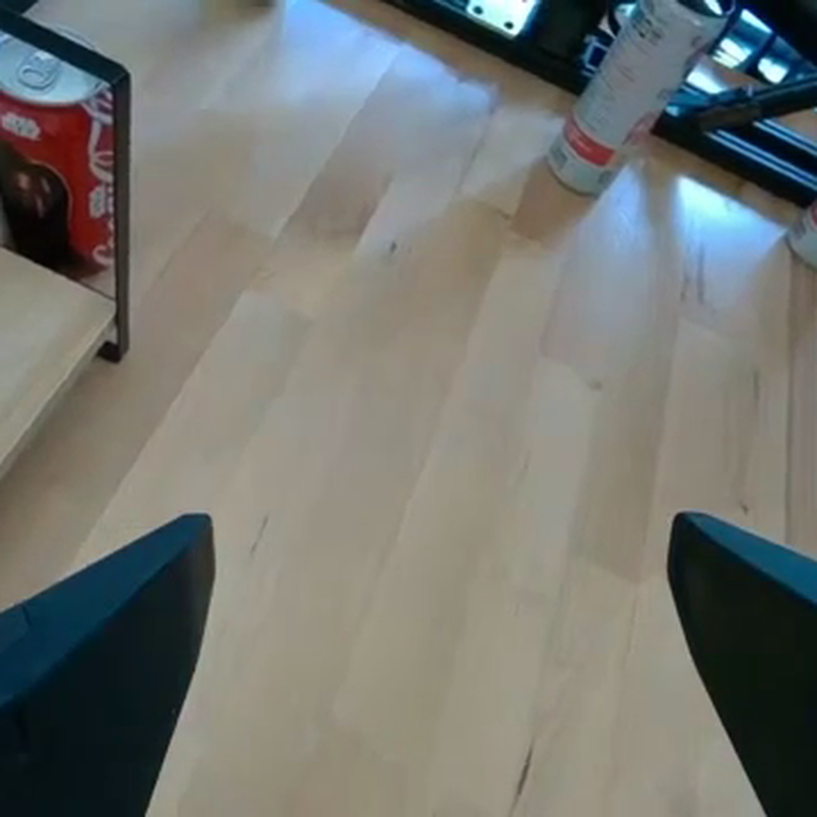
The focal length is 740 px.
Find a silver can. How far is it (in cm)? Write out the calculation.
Location: (597, 132)
Edge pixels: (604, 60), (663, 103)
Span in the image = √((663 − 604)² + (103 − 60)²) = 73 px
Actual span ≈ 5.1 cm
Depth = focal length × actual span ÷ span in the image = 740 × 5.1 ÷ 73 = 51.7 cm
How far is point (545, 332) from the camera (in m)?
0.501
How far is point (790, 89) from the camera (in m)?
0.596
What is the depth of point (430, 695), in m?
0.360
